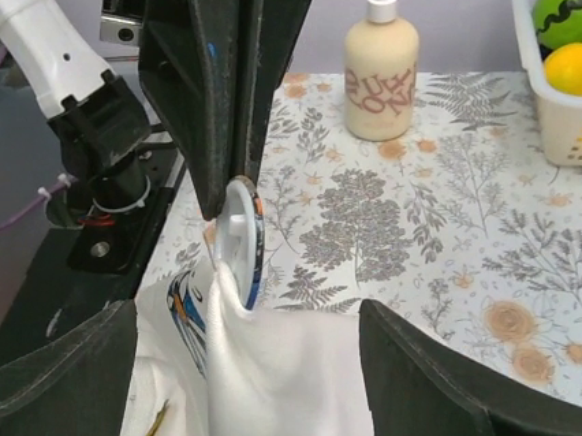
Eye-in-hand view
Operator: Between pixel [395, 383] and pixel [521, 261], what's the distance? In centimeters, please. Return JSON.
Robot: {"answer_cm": 42.8}
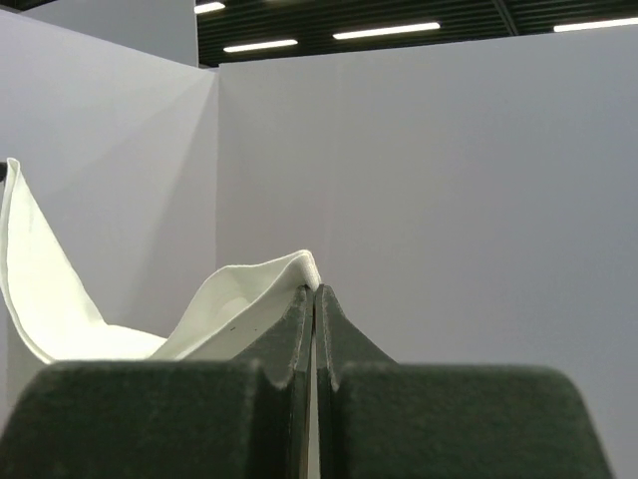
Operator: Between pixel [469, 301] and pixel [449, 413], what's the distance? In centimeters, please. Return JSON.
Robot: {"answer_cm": 82.7}
